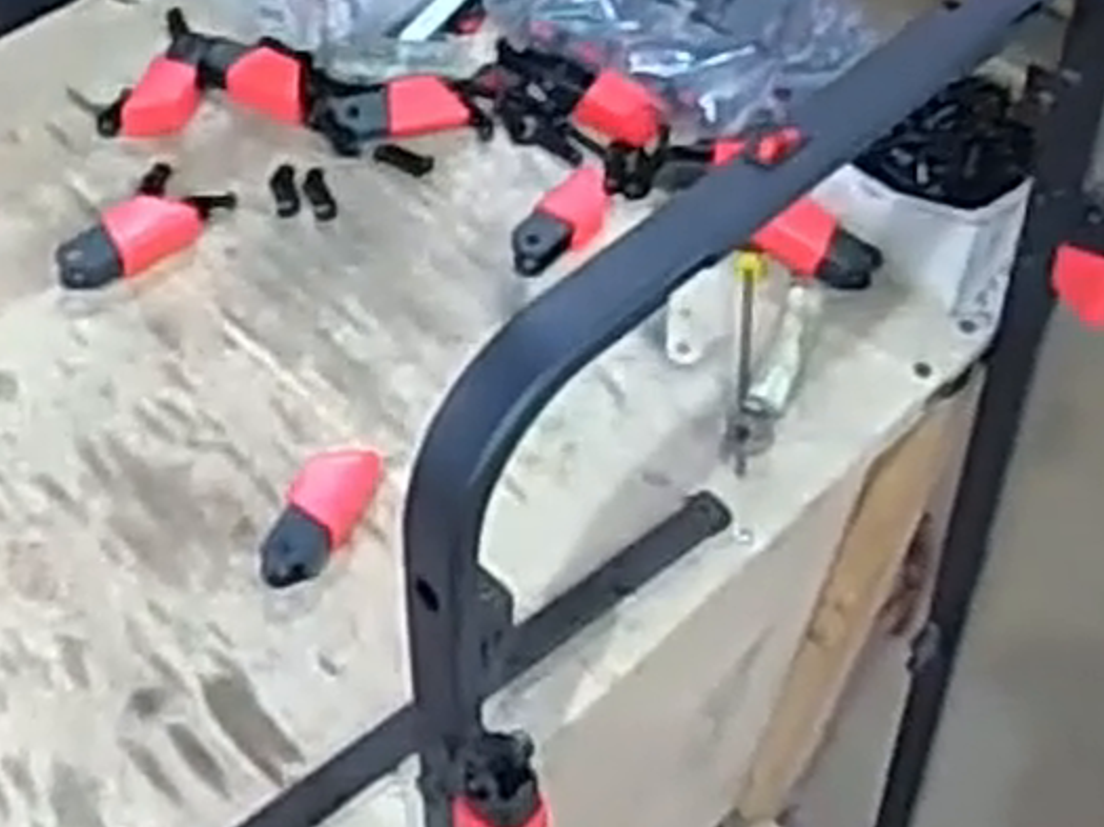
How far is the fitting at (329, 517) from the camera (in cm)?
88.9
